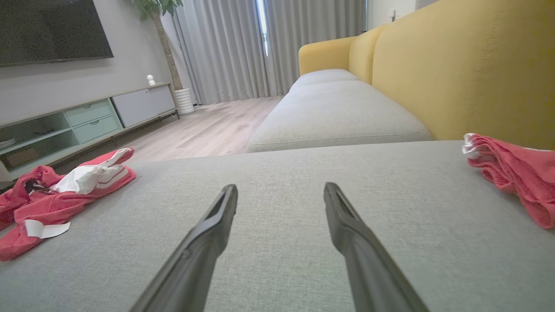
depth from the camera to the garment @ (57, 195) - 33.0 cm
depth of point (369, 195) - 27.3 cm
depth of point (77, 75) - 201.8 cm
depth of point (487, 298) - 15.5 cm
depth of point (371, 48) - 143.1 cm
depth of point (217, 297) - 18.8 cm
